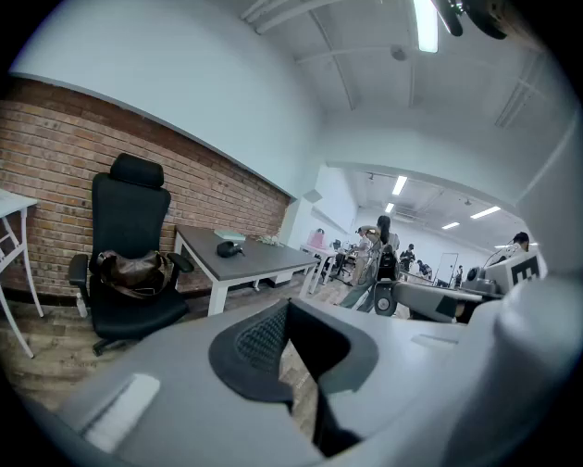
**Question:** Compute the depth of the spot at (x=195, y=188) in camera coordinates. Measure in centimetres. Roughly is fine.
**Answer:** approximately 97 centimetres

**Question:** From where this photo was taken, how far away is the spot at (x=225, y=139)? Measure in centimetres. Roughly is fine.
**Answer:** approximately 92 centimetres

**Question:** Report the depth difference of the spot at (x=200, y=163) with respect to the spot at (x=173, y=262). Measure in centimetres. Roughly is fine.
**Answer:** approximately 28 centimetres

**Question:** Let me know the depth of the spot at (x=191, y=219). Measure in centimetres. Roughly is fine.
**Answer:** approximately 101 centimetres

